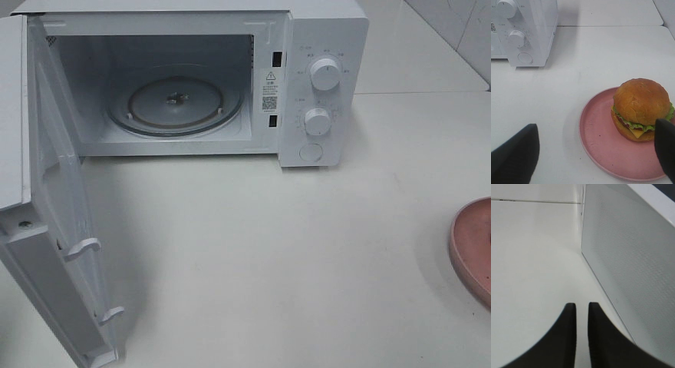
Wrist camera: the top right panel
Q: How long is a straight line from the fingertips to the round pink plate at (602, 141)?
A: 27.8 cm
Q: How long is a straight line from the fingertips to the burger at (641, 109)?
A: 23.0 cm
